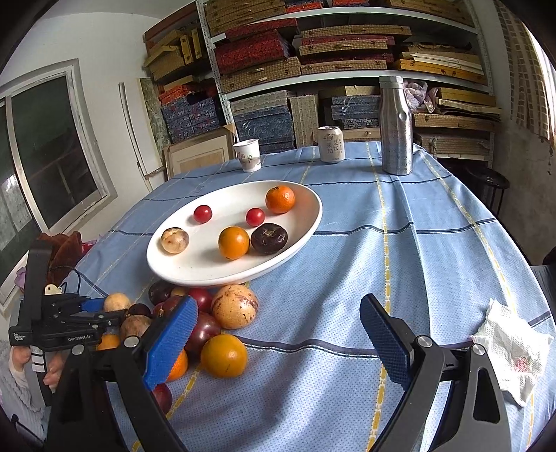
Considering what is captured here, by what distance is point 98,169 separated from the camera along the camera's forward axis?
1087 millimetres

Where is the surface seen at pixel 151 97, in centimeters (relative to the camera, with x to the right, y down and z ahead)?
(-103.5, -107.7, 133.0)

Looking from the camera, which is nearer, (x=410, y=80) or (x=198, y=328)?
(x=198, y=328)

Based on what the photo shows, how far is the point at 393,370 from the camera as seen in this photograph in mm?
63

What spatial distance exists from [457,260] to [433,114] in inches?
47.58

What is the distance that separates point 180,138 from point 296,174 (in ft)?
4.95

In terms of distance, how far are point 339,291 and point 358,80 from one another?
57.48 inches

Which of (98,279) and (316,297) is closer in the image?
(316,297)

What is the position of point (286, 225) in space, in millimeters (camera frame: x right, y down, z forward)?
(11, -1, 306)

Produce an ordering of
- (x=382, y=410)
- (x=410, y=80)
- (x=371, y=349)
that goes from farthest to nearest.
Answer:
(x=410, y=80)
(x=371, y=349)
(x=382, y=410)

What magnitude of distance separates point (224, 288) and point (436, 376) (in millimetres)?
180

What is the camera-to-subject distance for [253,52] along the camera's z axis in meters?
0.99

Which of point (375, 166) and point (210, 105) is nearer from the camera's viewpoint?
point (375, 166)

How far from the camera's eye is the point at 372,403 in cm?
10.0

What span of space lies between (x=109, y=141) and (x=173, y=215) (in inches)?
53.68

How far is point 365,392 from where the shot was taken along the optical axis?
0.360 feet

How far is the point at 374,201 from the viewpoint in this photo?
0.32 meters

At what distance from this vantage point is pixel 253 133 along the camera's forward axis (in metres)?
1.40

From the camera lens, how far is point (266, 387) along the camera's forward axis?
0.426ft

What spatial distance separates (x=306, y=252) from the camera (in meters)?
0.26

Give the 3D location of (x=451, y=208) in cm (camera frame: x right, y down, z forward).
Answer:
(27.0, -3.2, 25.9)

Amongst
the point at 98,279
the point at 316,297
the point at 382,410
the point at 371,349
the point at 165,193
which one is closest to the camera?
the point at 382,410
